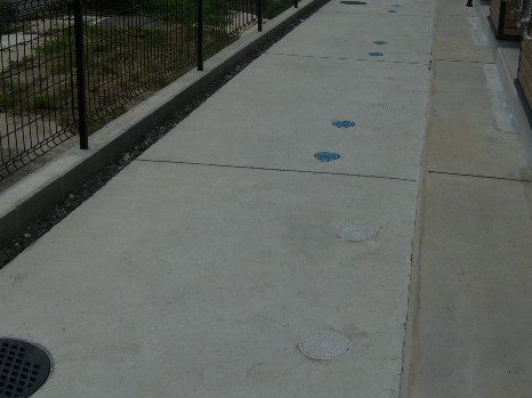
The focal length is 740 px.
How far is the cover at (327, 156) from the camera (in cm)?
447.0
